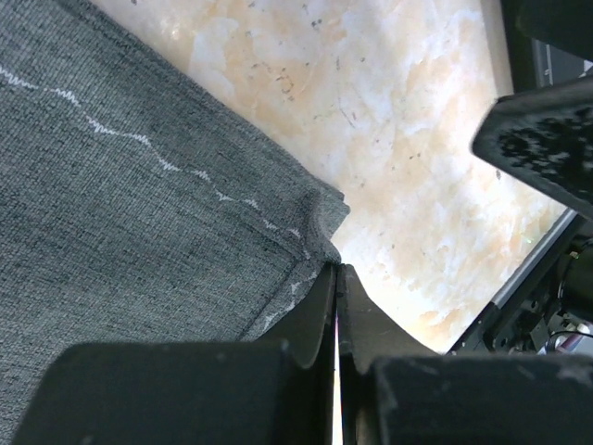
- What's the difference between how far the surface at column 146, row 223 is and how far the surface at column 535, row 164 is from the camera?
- 7.3 cm.
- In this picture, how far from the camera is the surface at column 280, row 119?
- 16.3 cm.
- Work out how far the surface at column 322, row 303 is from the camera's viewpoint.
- 10.3 cm.
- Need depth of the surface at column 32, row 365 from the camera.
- 14.0 cm.
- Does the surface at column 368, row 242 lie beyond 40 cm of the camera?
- No.
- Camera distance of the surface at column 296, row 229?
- 17.6 cm.
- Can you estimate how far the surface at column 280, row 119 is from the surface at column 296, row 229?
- 4.7 cm.
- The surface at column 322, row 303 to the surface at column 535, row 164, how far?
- 5.9 cm.
